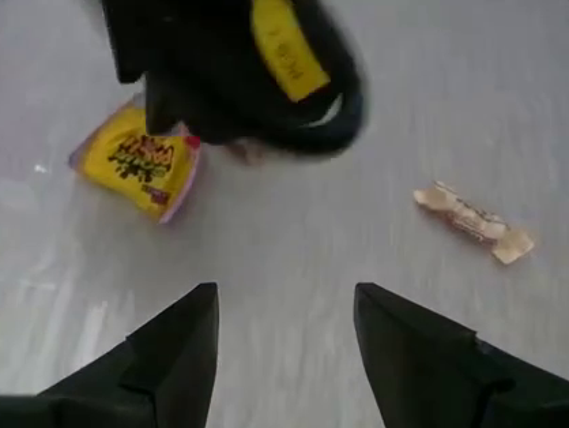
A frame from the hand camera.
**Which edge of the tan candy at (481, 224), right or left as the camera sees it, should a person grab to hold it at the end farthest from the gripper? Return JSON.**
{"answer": "right"}

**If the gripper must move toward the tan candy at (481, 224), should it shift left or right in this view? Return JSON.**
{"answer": "right"}

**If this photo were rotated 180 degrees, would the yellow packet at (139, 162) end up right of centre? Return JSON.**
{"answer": "yes"}

